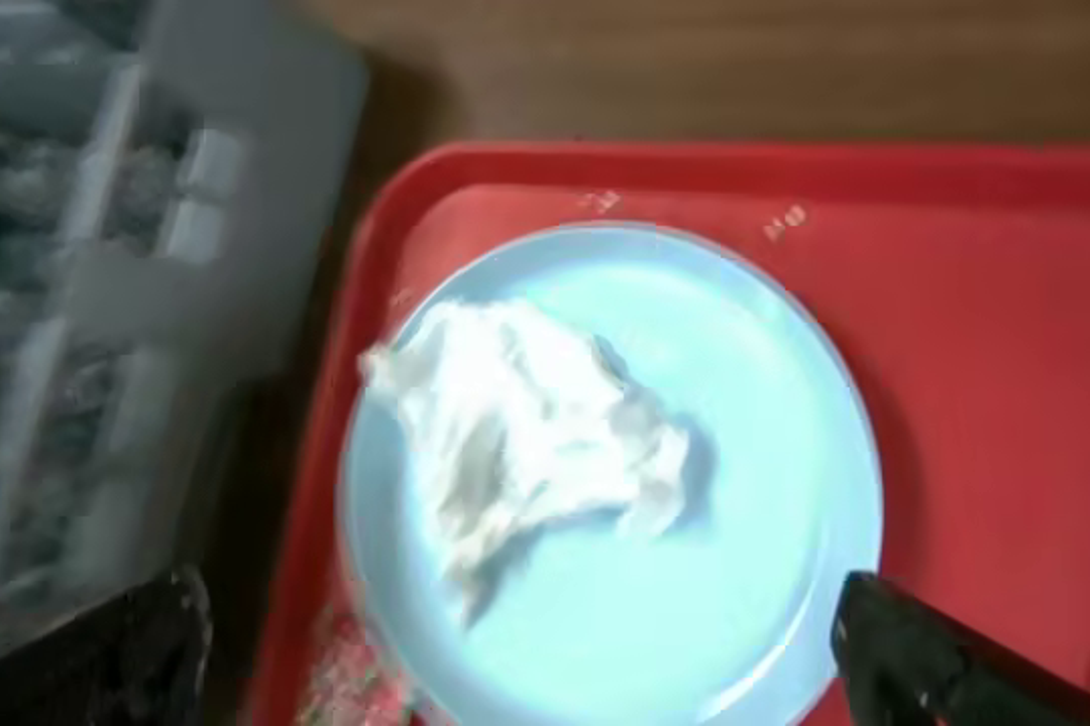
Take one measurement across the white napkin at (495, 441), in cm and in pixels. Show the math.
Real size ≈ 9.5 cm
Endpoints: (416, 477), (629, 383)
Size in pixels = √((629 - 416)² + (477 - 383)²) = 233 px
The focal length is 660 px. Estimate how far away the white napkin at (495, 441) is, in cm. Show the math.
Depth = focal length × real size / size in pixels = 660 × 9.5 / 233 = 26.9 cm
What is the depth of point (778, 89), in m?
0.24
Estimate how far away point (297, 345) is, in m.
0.31
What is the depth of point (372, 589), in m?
0.25
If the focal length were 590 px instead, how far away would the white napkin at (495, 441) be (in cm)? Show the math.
Depth = focal length × real size / size in pixels = 590 × 9.5 / 233 = 24.1 cm
